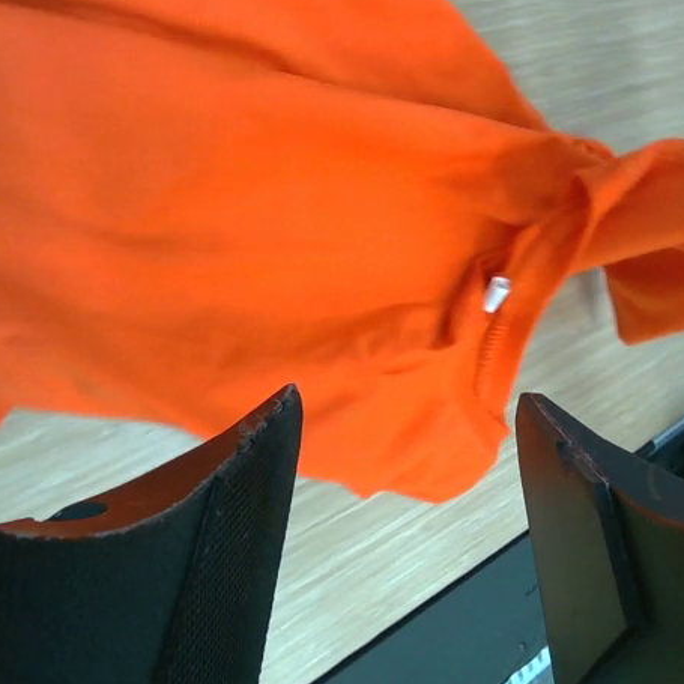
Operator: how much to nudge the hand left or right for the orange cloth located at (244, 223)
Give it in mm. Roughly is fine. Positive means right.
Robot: -85
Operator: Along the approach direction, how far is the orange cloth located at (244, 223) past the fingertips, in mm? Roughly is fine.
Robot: 144
